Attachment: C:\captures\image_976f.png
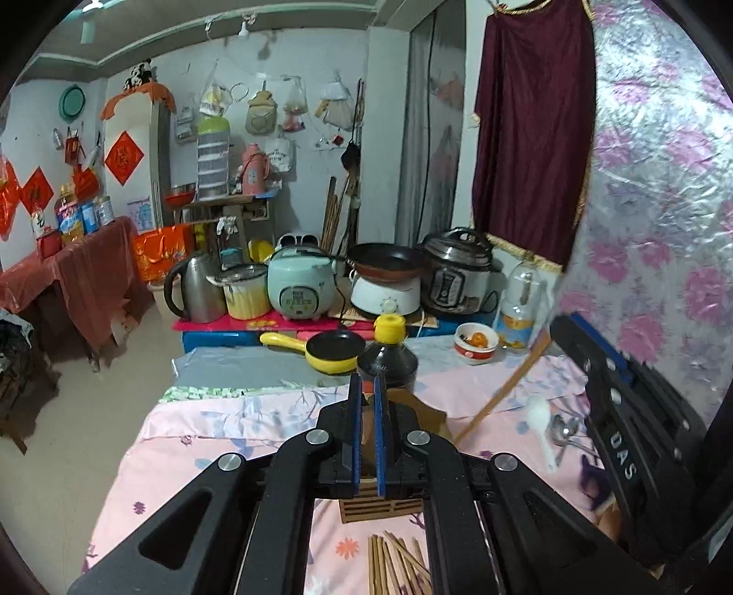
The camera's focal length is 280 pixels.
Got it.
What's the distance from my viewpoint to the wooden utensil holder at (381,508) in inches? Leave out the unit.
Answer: 12.1
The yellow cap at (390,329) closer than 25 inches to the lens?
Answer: yep
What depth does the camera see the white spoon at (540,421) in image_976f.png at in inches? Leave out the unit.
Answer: 18.2
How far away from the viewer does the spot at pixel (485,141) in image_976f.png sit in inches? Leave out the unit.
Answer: 32.1
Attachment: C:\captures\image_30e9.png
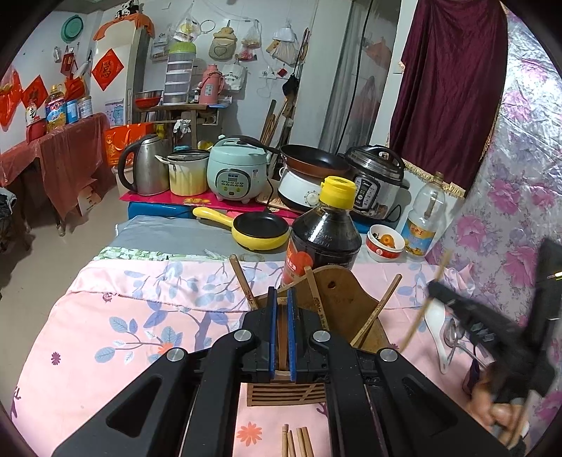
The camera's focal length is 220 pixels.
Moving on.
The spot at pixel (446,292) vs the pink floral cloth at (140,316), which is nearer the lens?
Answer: spot at pixel (446,292)
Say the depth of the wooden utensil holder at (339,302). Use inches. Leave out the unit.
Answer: 8.2
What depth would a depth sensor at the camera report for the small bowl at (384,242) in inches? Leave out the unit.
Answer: 23.4
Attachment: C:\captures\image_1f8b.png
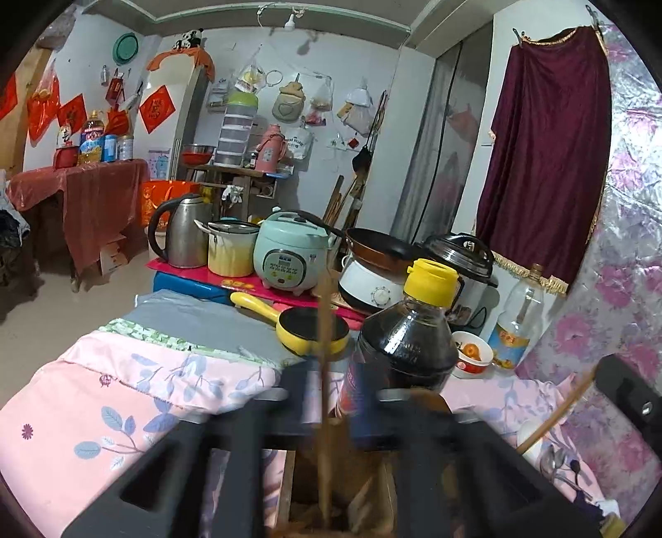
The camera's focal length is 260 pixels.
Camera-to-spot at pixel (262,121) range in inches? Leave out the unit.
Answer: 70.3
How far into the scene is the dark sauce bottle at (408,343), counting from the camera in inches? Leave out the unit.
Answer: 5.9
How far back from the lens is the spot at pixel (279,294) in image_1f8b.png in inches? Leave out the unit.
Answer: 27.5
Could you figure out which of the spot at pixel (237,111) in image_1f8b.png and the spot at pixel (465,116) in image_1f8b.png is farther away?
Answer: spot at pixel (465,116) in image_1f8b.png
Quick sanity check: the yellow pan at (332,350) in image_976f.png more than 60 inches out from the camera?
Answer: nope
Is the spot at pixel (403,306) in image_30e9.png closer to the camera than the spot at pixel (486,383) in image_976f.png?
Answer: yep
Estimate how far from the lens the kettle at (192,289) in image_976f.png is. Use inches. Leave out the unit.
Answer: 30.6
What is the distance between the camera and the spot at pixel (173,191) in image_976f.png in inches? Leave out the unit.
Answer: 55.6
